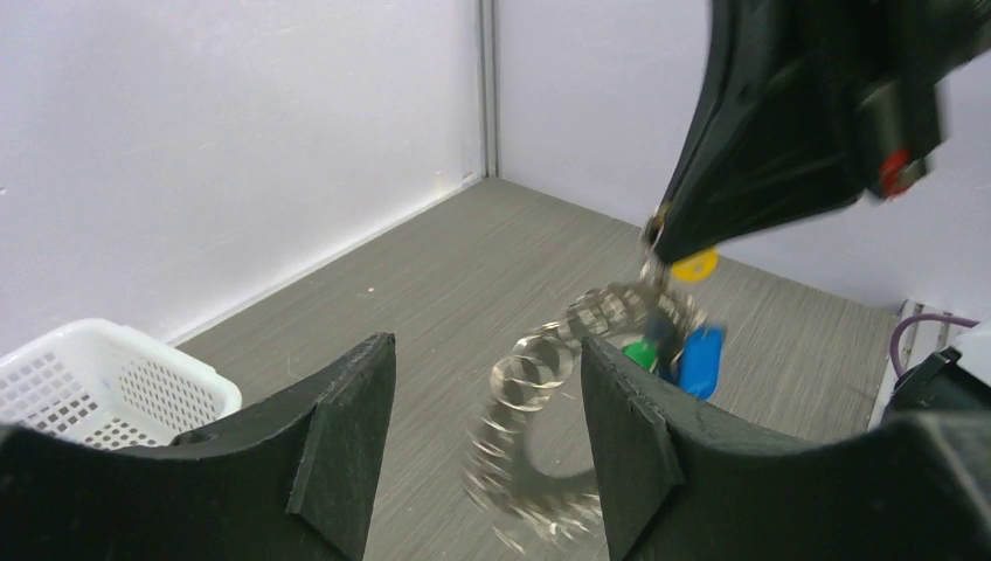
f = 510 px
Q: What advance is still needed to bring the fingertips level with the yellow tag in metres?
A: 0.078 meters
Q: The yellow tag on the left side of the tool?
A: no
